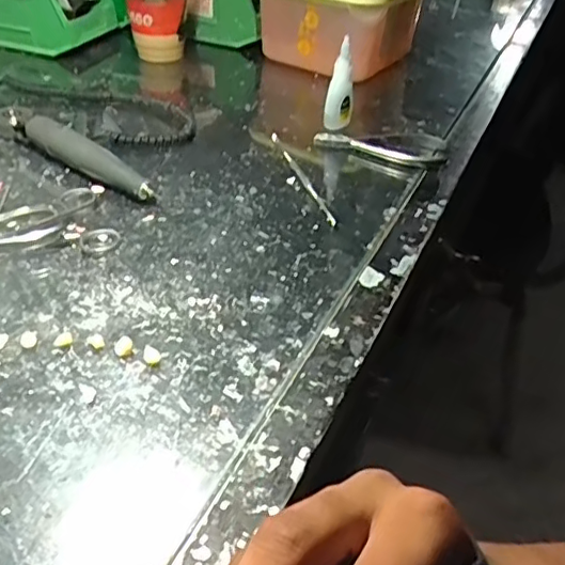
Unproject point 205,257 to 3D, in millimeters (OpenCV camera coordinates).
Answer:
(-56, -18, 445)

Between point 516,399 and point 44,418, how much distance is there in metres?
1.337

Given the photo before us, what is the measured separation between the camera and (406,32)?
2.537 ft

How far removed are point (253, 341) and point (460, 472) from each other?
979 mm

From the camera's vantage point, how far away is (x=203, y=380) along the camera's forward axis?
35.2 centimetres

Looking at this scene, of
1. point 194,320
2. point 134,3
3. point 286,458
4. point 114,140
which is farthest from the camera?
point 134,3

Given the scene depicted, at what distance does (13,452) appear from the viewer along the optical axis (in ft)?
1.018

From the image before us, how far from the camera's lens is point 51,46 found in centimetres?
73.6

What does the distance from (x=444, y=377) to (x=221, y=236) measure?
3.493 ft

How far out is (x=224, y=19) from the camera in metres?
0.799

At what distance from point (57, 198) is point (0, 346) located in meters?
0.167

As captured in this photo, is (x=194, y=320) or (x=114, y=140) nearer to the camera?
(x=194, y=320)

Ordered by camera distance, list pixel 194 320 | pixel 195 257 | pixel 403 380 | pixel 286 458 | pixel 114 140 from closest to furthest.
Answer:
pixel 286 458
pixel 194 320
pixel 195 257
pixel 114 140
pixel 403 380

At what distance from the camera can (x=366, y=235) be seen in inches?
18.83

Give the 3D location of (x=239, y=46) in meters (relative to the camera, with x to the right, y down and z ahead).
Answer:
(-0.054, -0.299, 0.780)

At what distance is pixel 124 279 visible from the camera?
421 millimetres

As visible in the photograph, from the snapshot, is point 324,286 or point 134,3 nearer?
point 324,286

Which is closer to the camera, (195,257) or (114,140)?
(195,257)

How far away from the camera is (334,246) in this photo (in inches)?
18.22

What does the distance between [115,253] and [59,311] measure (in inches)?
2.66

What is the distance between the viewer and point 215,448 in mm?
318

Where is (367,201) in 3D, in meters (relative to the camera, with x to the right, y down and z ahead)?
(0.072, -0.068, 0.516)

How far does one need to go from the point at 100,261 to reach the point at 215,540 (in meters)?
0.229
